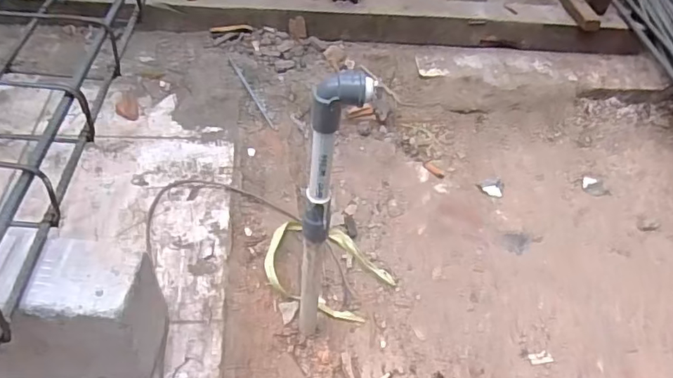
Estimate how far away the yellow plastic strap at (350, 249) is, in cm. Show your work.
Edges: (273, 233), (395, 286)
Physical span ≈ 22.8 cm
Span in the image = sqrt((395 - 273)^2 + (286 - 233)^2) = 133 px
Focal length ≈ 530 px
Distance = focal length * physical span / span in the image = 530 * 22.8 / 133 = 90.9 cm
